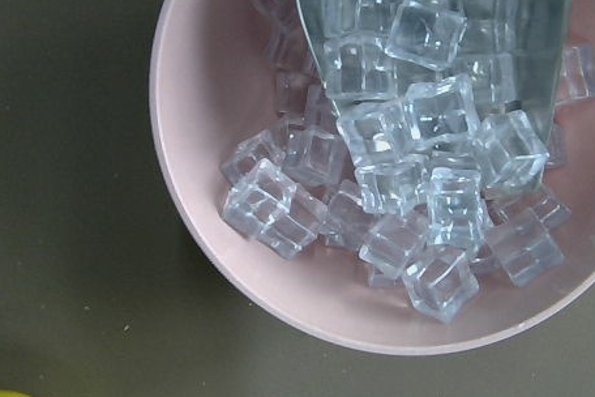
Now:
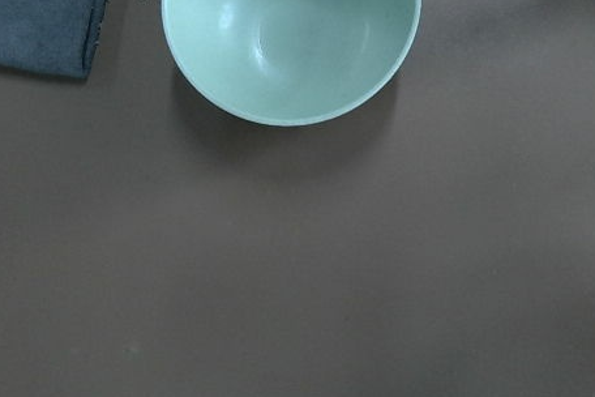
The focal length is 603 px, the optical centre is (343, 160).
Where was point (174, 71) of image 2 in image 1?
out of view
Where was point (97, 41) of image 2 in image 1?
out of view
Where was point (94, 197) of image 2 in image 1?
out of view
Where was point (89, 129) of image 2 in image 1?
out of view
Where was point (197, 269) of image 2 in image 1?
out of view
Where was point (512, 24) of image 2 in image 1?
out of view
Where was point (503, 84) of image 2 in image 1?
out of view
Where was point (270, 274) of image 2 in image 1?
out of view
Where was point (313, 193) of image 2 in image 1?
out of view
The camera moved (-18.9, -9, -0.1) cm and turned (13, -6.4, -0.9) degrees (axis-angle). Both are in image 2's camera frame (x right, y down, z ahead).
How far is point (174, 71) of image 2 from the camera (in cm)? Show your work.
Match in image 1: out of view, so can't triangulate
Depth by eye ≈ 36.9 cm
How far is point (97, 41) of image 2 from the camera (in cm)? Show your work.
Match in image 1: out of view, so can't triangulate
Depth by eye ≈ 37.3 cm
